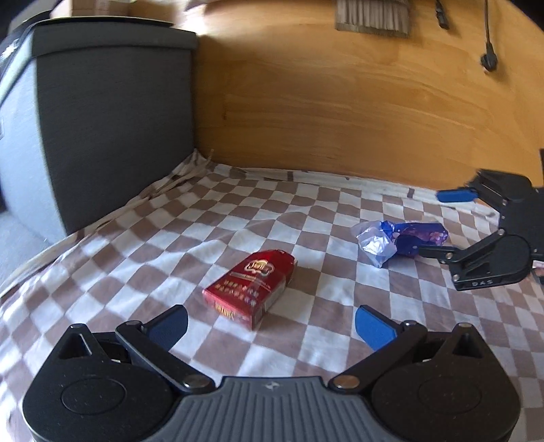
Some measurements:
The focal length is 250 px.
For my lab report, what is the width of the red cigarette pack at 251,288? Tell me briefly.
I'd estimate 5.2 centimeters.

what is distance of the brown-and-white checked sheet at 238,218 to the camera
Tell me briefly.
Around 37.7 centimeters.

Which is closer to where the photo was taken from, the red cigarette pack at 251,288 or the dark grey storage box at 102,119? Tell me briefly.
It's the red cigarette pack.

What is the true 3D distance from the brown-and-white checked sheet at 238,218 to the red cigarette pack at 251,288? Tell me briefly.
It comes to 18.0 centimeters.

